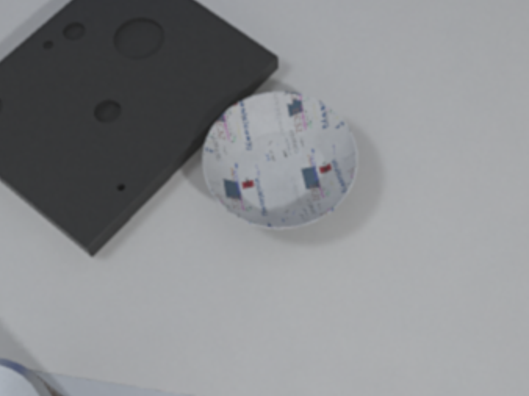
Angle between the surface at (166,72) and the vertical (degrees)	90 deg
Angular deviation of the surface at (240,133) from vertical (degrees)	46 deg
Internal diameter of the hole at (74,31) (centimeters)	1.6 cm
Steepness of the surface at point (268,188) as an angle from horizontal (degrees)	0 deg
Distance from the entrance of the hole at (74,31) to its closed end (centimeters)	0.5 cm
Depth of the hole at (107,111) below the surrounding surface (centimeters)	0.7 cm
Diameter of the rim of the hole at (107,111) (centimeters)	1.8 cm
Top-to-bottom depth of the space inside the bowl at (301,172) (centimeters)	1.8 cm
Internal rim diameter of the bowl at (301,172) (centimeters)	9.5 cm
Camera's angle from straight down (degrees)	25 deg
